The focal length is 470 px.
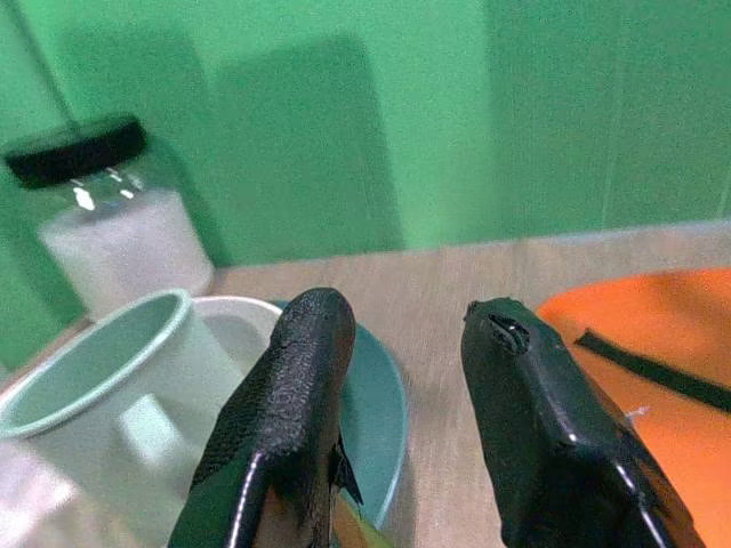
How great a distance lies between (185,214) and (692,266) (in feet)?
1.220

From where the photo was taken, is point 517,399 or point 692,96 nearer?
point 517,399

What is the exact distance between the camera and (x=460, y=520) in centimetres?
19.8

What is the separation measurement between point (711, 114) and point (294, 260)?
1.049 ft

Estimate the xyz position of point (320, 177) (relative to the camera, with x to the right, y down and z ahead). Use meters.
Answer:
(-0.035, -0.074, 0.354)

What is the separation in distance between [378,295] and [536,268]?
11.6 centimetres

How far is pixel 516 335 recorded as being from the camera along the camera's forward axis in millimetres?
76

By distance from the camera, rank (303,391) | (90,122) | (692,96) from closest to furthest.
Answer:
(303,391) → (692,96) → (90,122)

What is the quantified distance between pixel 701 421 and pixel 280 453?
8.78 inches

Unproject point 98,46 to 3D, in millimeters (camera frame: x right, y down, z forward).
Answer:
(-187, -160, 324)

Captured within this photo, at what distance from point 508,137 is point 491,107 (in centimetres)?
2.4

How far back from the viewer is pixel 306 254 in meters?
0.393

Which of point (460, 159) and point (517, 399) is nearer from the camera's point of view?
point (517, 399)

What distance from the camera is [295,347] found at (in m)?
0.074

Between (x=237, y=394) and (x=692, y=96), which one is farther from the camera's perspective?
(x=692, y=96)

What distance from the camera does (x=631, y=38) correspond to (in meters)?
0.276

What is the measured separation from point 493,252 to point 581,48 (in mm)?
148

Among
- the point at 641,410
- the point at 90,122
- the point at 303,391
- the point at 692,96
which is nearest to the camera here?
the point at 303,391

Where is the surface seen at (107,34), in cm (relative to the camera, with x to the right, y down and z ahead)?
(-17.8, -16.5, 31.9)

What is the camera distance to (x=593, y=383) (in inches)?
2.66

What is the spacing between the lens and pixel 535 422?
0.063 metres

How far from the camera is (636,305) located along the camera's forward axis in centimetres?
27.0

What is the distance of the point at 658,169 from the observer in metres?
0.317
